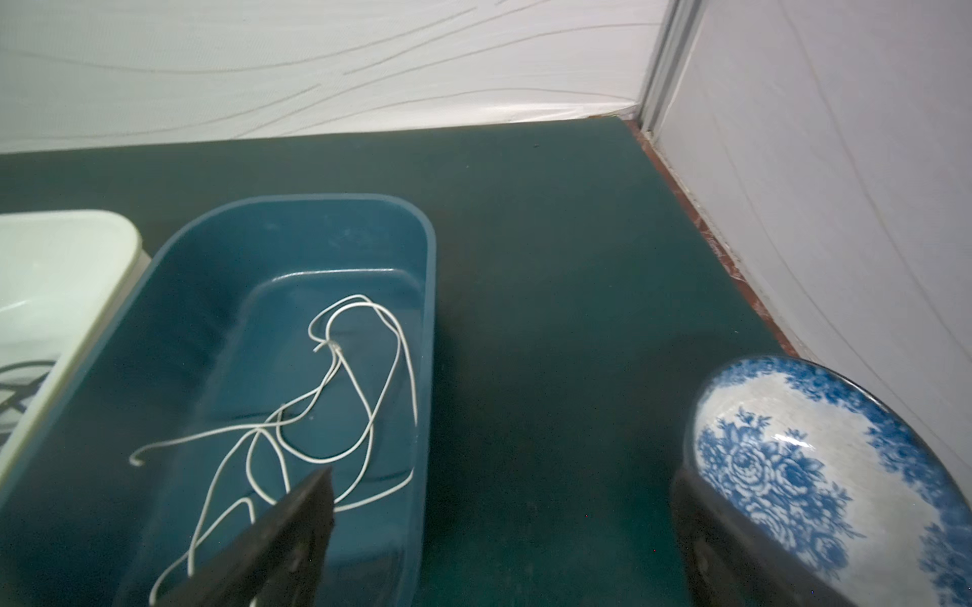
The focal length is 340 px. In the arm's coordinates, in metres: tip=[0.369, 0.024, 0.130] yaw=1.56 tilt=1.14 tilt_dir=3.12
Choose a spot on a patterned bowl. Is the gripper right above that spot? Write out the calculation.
Patterned bowl: at (820, 473)
Going straight down, the gripper lands at: (494, 533)
Offset right in the picture ≈ 0.180 m
Offset up in the picture ≈ 0.023 m
Picture right, in the arm's axes = (cos(yaw), sin(yaw)) = (cos(1.56), sin(1.56)) = (0.011, 1.000)
Picture up, in the arm's axes = (-sin(yaw), cos(yaw)) = (-1.000, 0.011)
Move = offset right * picture right + offset up * picture up = 0.180 * (0.011, 1.000) + 0.023 * (-1.000, 0.011) = (-0.021, 0.180) m
Target = tip + move = (0.369, 0.024) + (-0.021, 0.180) = (0.348, 0.204) m
Length of the move = sqrt((-0.021)^2 + 0.180^2) = 0.181 m
Lined up (within 0.02 m)? 0.181 >= 0.02, so no
